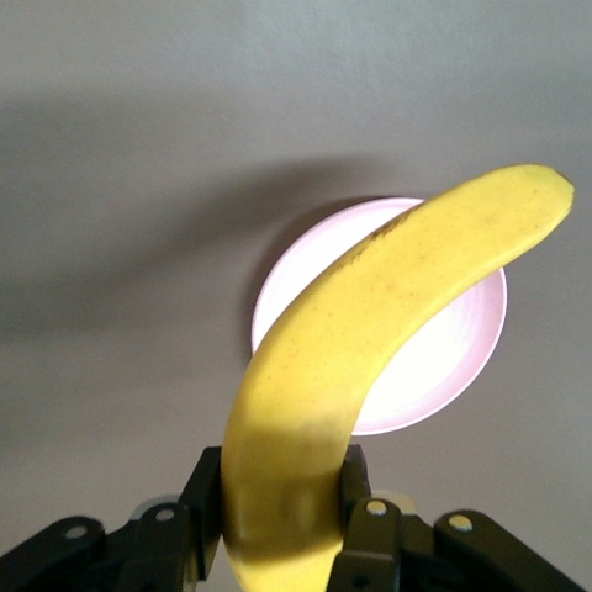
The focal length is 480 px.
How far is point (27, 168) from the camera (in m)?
0.285
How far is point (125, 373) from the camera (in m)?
0.355
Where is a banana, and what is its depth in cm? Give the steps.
Pixel: (315, 366)
Edges: (230, 562), (479, 178)
Size in the image = sqrt((479 - 230)^2 + (562 - 178)^2) = 458 px
Physical size ≈ 13.6 cm
Distance from the camera = focal length * physical size / size in the image = 480 * 13.6 / 458 = 14.3 cm
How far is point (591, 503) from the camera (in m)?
0.539
